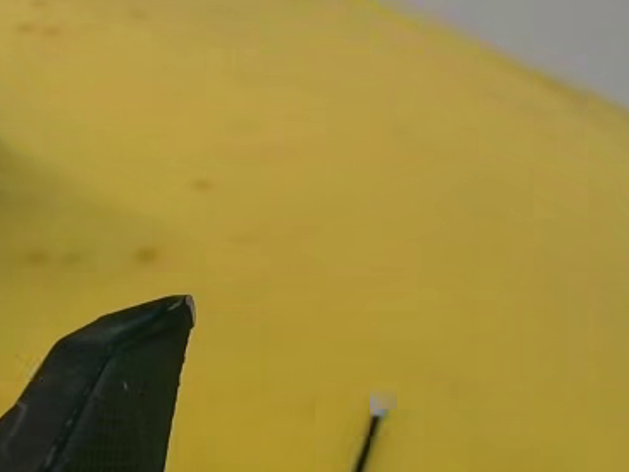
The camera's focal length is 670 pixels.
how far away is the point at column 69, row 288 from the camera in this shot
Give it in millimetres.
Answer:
185
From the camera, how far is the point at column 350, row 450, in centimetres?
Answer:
16.4
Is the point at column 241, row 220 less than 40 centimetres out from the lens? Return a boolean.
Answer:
True
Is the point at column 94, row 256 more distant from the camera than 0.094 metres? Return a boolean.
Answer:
True
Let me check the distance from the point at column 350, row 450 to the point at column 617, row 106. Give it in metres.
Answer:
0.238
